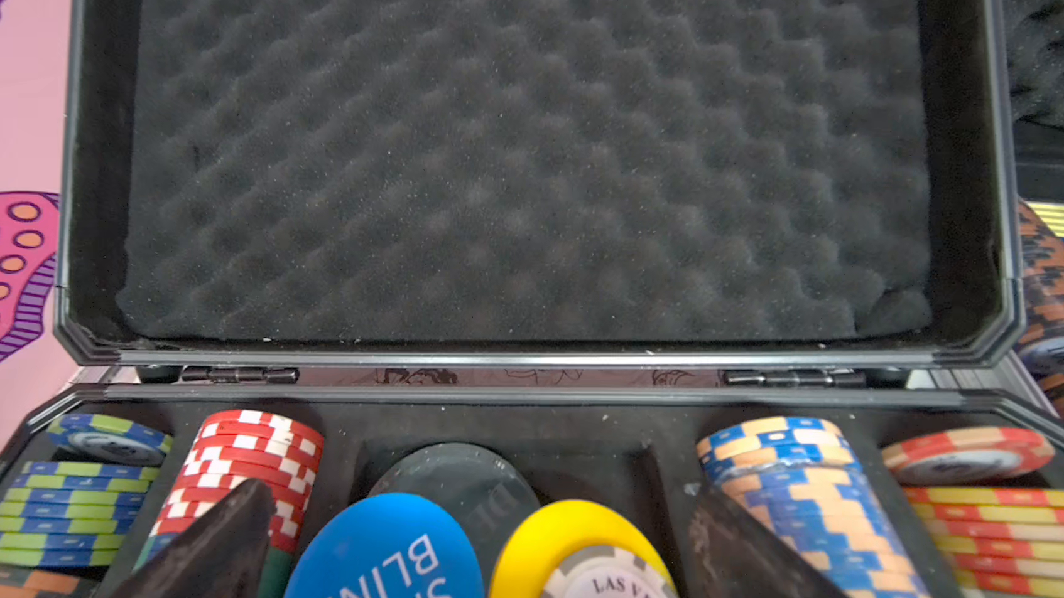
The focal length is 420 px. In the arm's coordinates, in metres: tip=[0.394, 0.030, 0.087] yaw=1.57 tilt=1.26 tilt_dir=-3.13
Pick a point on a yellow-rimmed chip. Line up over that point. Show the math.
Yellow-rimmed chip: at (595, 588)
Spot straight below the gripper: (486, 544)
Gap right in the image ≈ 0.026 m
Gap up in the image ≈ -0.011 m
Image right, in the arm's axes = (cos(yaw), sin(yaw)) = (cos(1.57), sin(1.57)) = (0.001, 1.000)
Image up, in the arm's axes = (-sin(yaw), cos(yaw)) = (-1.000, 0.001)
Move = gap right * image right + gap up * image up = 0.026 * (0.001, 1.000) + (-0.011) * (-1.000, 0.001) = (0.011, 0.026) m
New position = tip + move = (0.394, 0.030) + (0.011, 0.026) = (0.405, 0.056) m
Distance to move = sqrt(0.011^2 + 0.026^2) = 0.028 m
Lined up before moving (within 0.02 m)? 0.028 >= 0.02, so no
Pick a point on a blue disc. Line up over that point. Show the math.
Blue disc: at (379, 575)
Spot straight below the gripper: (486, 544)
Gap right in the image ≈ -0.026 m
Gap up in the image ≈ -0.008 m
Image right, in the arm's axes = (cos(yaw), sin(yaw)) = (cos(1.57), sin(1.57)) = (0.001, 1.000)
Image up, in the arm's axes = (-sin(yaw), cos(yaw)) = (-1.000, 0.001)
Move = gap right * image right + gap up * image up = -0.026 * (0.001, 1.000) + (-0.008) * (-1.000, 0.001) = (0.008, -0.026) m
New position = tip + move = (0.394, 0.030) + (0.008, -0.026) = (0.402, 0.004) m
Distance to move = sqrt(0.008^2 + (-0.026)^2) = 0.027 m
Lined up before moving (within 0.02 m)? 0.027 >= 0.02, so no
